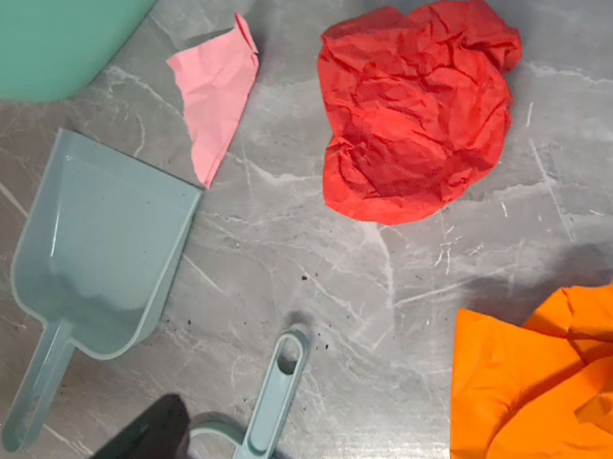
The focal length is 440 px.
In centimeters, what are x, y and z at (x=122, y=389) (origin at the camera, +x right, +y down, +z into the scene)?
(-12.1, 10.0, 36.0)

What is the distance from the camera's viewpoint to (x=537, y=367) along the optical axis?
203 millimetres

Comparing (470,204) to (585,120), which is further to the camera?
(470,204)

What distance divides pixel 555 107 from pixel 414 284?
0.382ft

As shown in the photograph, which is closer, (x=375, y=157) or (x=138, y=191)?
(x=375, y=157)

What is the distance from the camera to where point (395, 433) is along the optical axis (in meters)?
0.259

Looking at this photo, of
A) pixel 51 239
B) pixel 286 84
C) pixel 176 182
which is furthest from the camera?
pixel 51 239

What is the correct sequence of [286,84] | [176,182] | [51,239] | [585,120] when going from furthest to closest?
1. [51,239]
2. [176,182]
3. [286,84]
4. [585,120]

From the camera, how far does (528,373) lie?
207mm

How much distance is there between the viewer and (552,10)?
0.626ft

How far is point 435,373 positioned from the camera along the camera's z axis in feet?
0.798

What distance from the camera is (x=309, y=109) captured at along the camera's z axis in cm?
26.5

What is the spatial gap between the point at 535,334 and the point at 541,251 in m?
0.039

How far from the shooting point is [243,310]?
11.91 inches

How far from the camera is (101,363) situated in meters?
0.368

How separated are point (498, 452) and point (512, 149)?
141mm

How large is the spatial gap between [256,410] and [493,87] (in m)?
0.223

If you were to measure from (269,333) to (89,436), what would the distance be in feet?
0.563

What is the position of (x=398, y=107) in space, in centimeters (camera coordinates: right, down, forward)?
(4.7, -5.8, 21.3)

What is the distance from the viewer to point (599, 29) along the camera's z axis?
181 millimetres

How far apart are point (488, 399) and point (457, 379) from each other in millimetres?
18

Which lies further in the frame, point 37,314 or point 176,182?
point 37,314

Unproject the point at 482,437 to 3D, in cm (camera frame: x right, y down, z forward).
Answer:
(9.0, 9.8, 22.5)
